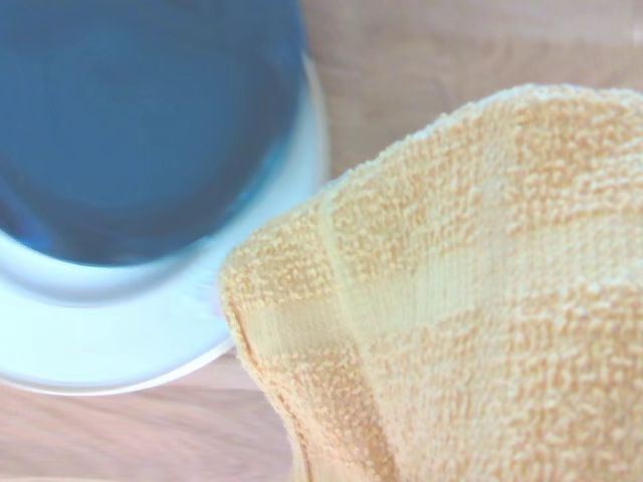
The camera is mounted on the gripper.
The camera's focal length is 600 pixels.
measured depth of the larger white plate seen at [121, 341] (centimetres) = 33
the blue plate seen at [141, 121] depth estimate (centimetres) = 33
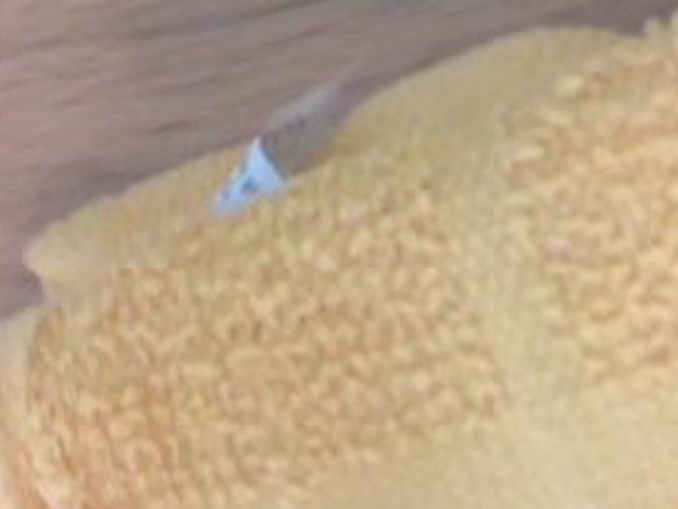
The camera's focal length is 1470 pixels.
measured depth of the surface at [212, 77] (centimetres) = 19
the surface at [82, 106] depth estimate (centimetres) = 20
